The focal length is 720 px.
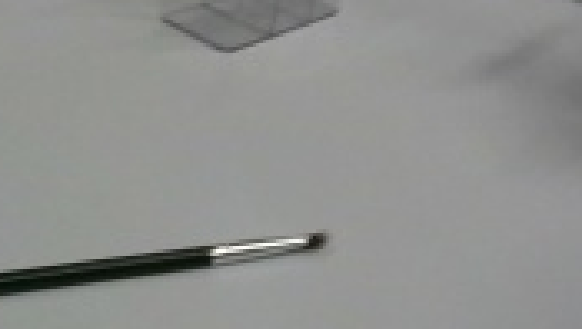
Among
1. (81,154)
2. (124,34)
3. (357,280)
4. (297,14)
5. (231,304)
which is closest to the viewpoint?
(231,304)

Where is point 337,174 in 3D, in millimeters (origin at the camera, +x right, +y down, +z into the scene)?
(21, 5, 348)

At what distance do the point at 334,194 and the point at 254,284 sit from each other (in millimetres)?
76

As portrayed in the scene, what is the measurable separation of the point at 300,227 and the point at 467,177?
106 mm

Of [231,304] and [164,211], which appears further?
[164,211]

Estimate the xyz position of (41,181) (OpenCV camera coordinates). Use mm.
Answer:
(-106, 7, 297)

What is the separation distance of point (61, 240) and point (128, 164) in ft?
0.20

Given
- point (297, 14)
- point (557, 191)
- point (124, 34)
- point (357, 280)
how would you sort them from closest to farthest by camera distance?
point (357, 280) < point (557, 191) < point (124, 34) < point (297, 14)

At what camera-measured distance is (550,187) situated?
37.8 centimetres

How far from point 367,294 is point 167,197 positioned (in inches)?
3.66

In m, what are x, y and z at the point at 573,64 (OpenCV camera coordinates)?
(0.196, -0.069, 0.527)

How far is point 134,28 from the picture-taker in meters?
0.44

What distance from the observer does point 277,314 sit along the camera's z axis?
262 mm

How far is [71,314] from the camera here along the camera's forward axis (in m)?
0.24

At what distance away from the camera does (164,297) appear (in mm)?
256

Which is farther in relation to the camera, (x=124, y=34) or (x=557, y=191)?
(x=124, y=34)

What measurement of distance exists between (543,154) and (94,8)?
28.2 cm

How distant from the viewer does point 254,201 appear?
31.6 cm

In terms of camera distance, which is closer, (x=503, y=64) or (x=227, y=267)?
(x=227, y=267)

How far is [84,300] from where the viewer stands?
0.25 meters

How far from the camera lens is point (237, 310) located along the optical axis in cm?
25.9

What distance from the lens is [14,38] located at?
0.40 metres

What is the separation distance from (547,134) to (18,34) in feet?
1.01
